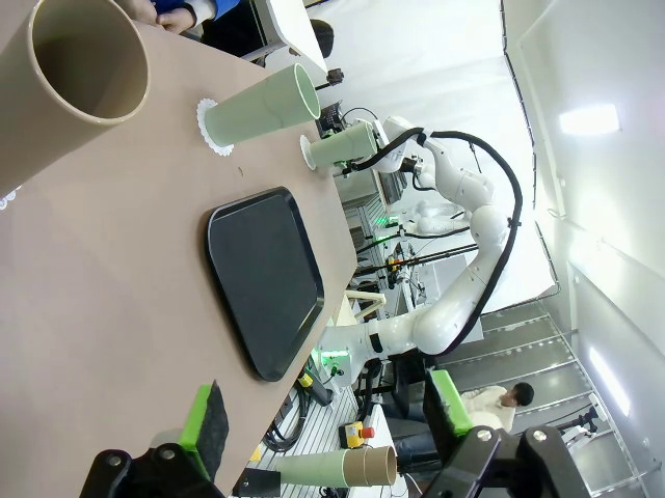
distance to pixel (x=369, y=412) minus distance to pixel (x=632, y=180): -78 centimetres
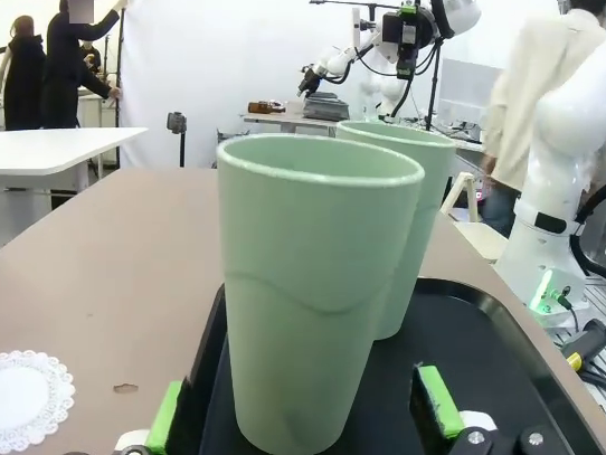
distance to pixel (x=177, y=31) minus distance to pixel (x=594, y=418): 211 centimetres
